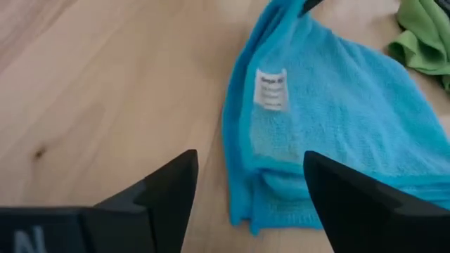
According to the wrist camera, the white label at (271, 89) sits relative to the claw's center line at 26mm up.
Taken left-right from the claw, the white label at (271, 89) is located 20mm right.
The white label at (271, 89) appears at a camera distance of 147mm.
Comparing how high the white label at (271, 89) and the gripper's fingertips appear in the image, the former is higher.
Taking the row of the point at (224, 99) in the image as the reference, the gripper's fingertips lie below it.
